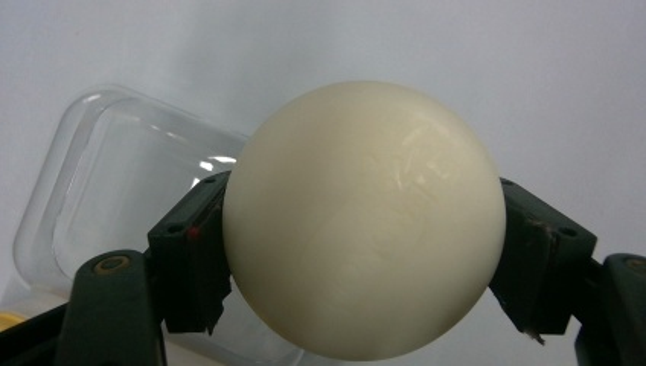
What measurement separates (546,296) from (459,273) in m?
0.019

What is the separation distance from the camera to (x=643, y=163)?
14.5cm

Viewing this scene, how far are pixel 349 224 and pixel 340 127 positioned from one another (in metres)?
0.020

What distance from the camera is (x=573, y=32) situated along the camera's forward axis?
14.7 cm

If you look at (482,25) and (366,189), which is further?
(482,25)

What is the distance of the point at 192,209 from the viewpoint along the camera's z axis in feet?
0.255

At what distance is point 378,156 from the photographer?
6.7cm

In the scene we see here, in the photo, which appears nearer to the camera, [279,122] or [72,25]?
[279,122]

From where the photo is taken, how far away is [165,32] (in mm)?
159

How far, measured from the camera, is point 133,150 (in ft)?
0.524

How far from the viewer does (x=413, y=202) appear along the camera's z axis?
0.068 meters

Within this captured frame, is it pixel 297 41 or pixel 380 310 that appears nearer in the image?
pixel 380 310

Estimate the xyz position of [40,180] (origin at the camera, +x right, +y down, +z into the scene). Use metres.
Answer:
(-0.140, -0.001, 0.163)

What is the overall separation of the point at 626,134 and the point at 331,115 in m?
0.153

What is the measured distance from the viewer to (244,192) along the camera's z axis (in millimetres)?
76

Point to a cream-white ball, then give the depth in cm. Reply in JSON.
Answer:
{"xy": [363, 221], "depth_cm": 6.8}

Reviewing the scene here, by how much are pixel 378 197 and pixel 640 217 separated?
152 mm

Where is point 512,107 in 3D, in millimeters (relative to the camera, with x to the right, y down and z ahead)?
(86, -34, 149)
